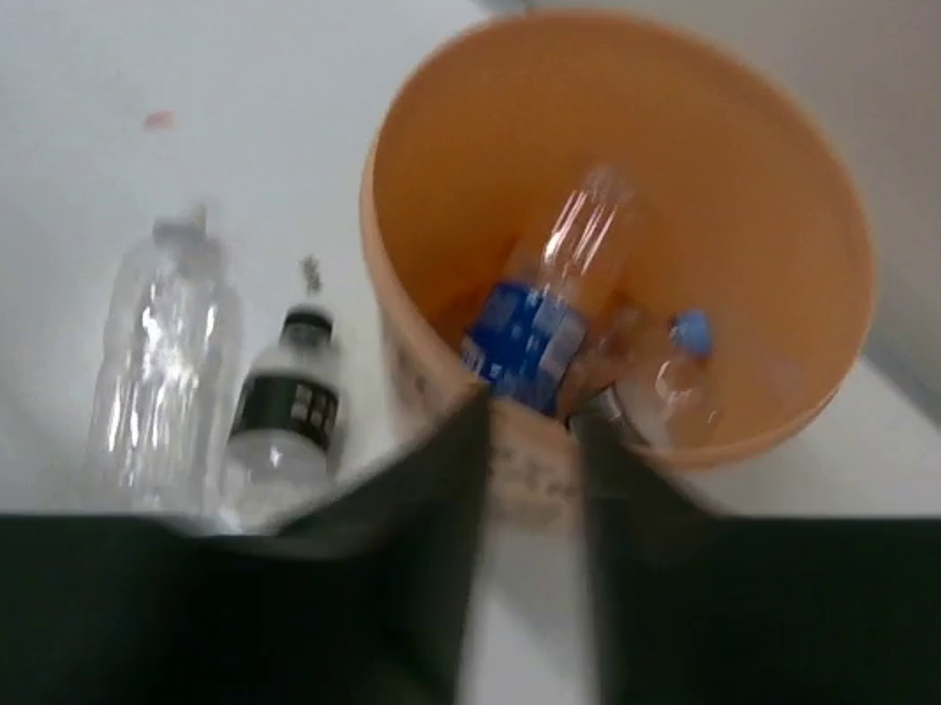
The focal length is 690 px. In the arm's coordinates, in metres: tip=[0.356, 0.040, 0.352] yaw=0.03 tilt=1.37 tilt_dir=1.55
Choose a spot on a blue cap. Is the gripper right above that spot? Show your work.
Blue cap: at (691, 335)
Spot straight below the gripper: (416, 585)
Error right in the picture ≈ 0.153 m
Error up in the picture ≈ 0.146 m
Picture right, in the arm's axes = (cos(yaw), sin(yaw)) = (cos(0.03), sin(0.03)) = (1.000, 0.030)
Picture up, in the arm's axes = (-sin(yaw), cos(yaw)) = (-0.030, 1.000)
Move = error right × picture right + error up × picture up = 0.153 × (1.000, 0.030) + 0.146 × (-0.030, 1.000) = (0.149, 0.151) m
Target = tip + move = (0.356, 0.040) + (0.149, 0.151) = (0.505, 0.191) m
Length of the move = √(0.149² + 0.151²) = 0.212 m
Lined up (within 0.02 m)? 0.212 ≥ 0.02, so no
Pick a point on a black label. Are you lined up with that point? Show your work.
Black label: at (288, 404)
Spot straight below the gripper: (416, 585)
Error right in the picture ≈ -0.088 m
Error up in the picture ≈ 0.090 m
Picture right, in the arm's axes = (cos(yaw), sin(yaw)) = (cos(0.03), sin(0.03)) = (1.000, 0.030)
Picture up, in the arm's axes = (-sin(yaw), cos(yaw)) = (-0.030, 1.000)
Move = error right × picture right + error up × picture up = -0.088 × (1.000, 0.030) + 0.090 × (-0.030, 1.000) = (-0.091, 0.087) m
Target = tip + move = (0.356, 0.040) + (-0.091, 0.087) = (0.265, 0.127) m
Length of the move = √((-0.091)² + 0.087²) = 0.126 m
Lined up (within 0.02 m)? 0.126 ≥ 0.02, so no
